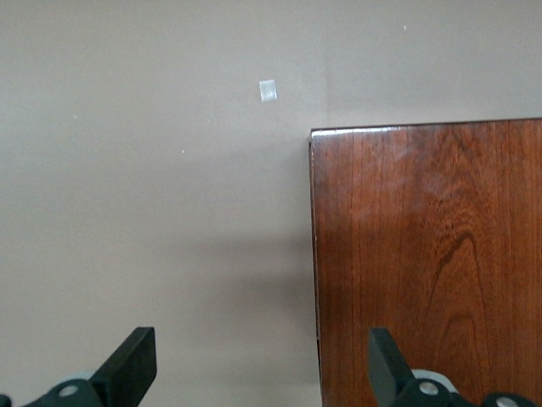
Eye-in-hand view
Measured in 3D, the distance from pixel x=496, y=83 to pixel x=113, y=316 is 72.9 centimeters.
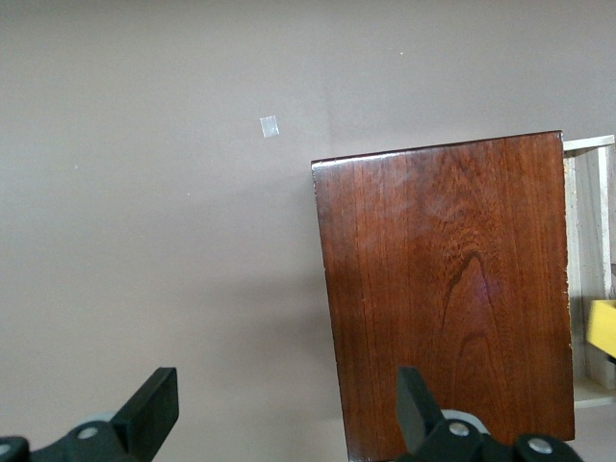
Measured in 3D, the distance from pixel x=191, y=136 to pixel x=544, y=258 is 50.2 centimeters.
